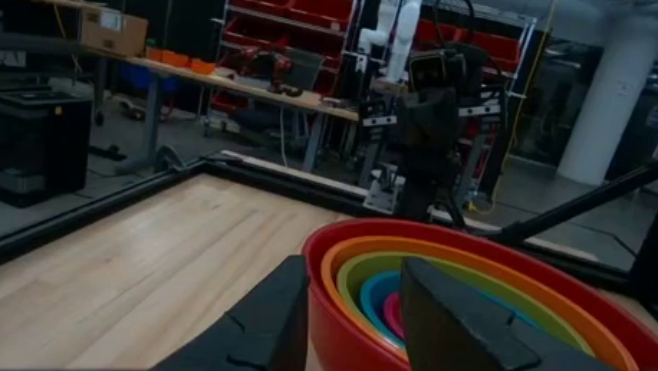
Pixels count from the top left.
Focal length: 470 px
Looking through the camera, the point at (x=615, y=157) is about 5.13m away.
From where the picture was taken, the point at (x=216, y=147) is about 3.97m away.
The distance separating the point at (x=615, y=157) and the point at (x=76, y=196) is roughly 5.24m.
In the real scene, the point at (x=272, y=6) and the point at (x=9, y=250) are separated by 3.52m, point to point.
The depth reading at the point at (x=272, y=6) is 3.63m.
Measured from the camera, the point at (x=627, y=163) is 5.13m away.
